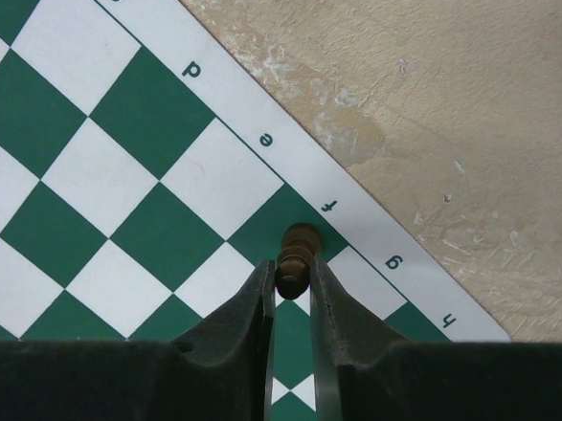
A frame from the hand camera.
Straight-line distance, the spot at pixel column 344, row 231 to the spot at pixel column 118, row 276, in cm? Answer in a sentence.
It's about 10.3 cm.
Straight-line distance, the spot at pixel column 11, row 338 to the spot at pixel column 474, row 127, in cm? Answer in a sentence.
It's about 23.3 cm.
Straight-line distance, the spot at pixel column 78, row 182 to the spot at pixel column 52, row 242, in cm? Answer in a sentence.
It's about 3.3 cm.
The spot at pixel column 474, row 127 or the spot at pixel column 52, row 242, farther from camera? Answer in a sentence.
The spot at pixel column 52, row 242 sits farther back.
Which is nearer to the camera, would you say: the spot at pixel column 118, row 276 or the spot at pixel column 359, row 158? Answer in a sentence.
It looks like the spot at pixel column 359, row 158 is nearer.
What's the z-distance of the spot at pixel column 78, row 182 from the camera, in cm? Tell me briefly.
Looks like 17.8 cm.
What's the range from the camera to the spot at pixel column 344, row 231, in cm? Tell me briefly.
Somewhere near 17.1 cm.
